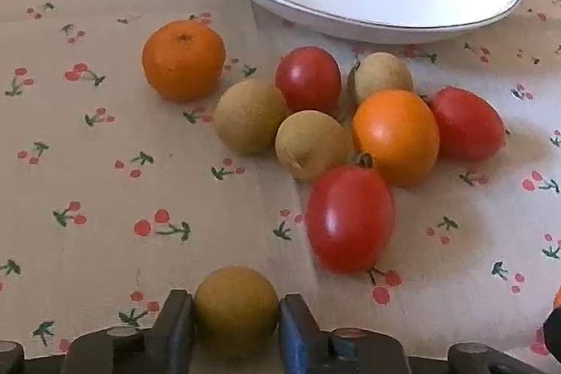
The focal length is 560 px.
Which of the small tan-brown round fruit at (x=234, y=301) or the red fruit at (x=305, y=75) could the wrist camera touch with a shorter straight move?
the small tan-brown round fruit
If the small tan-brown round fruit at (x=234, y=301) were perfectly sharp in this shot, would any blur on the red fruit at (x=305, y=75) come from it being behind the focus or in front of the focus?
behind the focus
